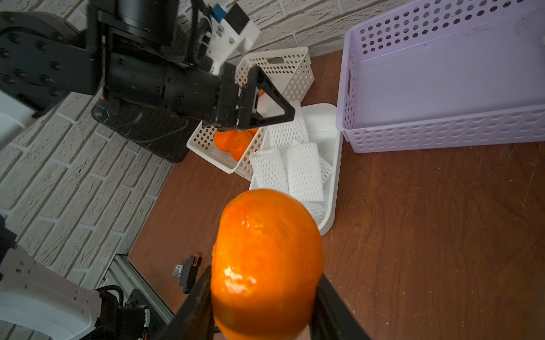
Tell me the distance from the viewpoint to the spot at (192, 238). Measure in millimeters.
Measured from the camera, the spot at (192, 238) is 497 millimeters away.
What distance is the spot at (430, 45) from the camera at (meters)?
The spot at (430, 45) sits 0.365 meters from the camera.
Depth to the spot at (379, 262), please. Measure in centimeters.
From the lens, the spot at (379, 262) is about 27.2 centimeters away.
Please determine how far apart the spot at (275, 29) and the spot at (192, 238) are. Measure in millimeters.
A straight line from the spot at (275, 29) to the spot at (192, 238) would be 582 millimeters long.
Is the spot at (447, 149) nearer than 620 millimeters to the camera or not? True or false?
true
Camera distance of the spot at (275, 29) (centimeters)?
From the viewpoint of this photo, the spot at (275, 29) is 54.1 centimeters away.
